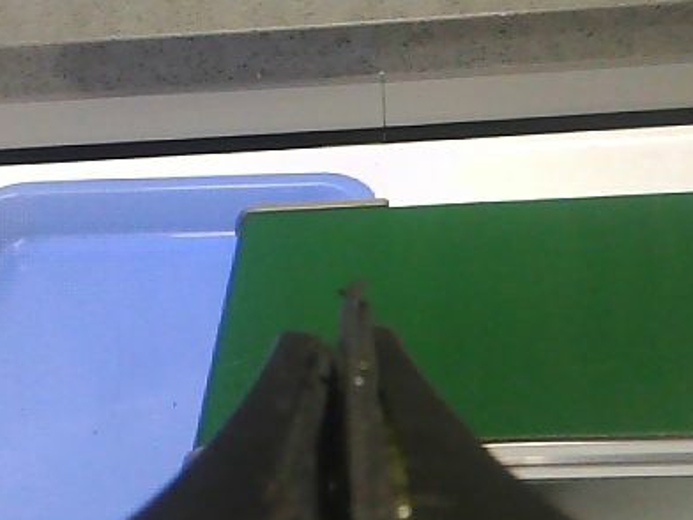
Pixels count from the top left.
What's the camera's distance to the surface at column 435, row 183?
58.3 cm

Camera-to-surface at column 391, row 188 range?
58.1 cm

Is the surface at column 350, row 336 more in the foreground than the surface at column 55, row 252?
yes

The surface at column 96, row 356 and the surface at column 690, row 285: which is further from the camera?
the surface at column 96, row 356

camera to the surface at column 419, row 32 distance pls
56.9 cm

how far apart the surface at column 419, row 32 and the surface at column 96, row 356
29.0 cm

Calculate the distance from the surface at column 435, row 183 to the surface at column 391, row 188.
3.0 cm

